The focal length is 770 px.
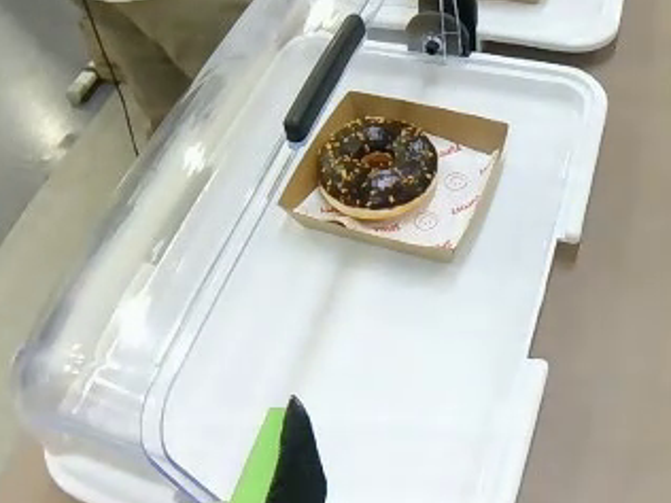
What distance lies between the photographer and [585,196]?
538 millimetres

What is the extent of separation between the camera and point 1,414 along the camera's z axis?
1.58m

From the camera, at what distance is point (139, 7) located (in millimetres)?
1070

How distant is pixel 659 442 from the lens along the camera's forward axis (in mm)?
449

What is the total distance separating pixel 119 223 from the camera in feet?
1.35

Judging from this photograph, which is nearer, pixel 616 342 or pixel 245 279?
pixel 616 342

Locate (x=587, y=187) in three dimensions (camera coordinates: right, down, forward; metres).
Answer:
(0.184, -0.046, 0.542)

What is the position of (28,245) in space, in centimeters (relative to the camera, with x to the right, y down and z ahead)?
(-78.5, -0.4, 186.3)

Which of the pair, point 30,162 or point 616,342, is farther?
point 30,162

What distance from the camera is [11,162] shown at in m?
2.06

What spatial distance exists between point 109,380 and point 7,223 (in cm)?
175.8

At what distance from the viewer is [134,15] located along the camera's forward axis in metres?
1.09

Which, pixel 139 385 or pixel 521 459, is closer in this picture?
pixel 139 385

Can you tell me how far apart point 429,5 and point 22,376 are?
0.45 m

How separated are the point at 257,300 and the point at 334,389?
92 millimetres

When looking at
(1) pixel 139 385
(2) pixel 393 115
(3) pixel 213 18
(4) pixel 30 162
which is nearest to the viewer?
(1) pixel 139 385

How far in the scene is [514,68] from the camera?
62.9cm

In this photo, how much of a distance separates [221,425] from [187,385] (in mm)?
40

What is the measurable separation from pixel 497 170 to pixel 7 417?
1.38 meters

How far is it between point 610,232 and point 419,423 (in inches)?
8.11

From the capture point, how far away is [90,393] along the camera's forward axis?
1.123ft

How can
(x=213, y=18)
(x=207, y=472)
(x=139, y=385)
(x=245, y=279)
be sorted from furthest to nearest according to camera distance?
(x=213, y=18) > (x=245, y=279) > (x=207, y=472) > (x=139, y=385)

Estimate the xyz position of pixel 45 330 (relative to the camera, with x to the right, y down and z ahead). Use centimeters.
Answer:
(-15.0, 4.2, 37.8)
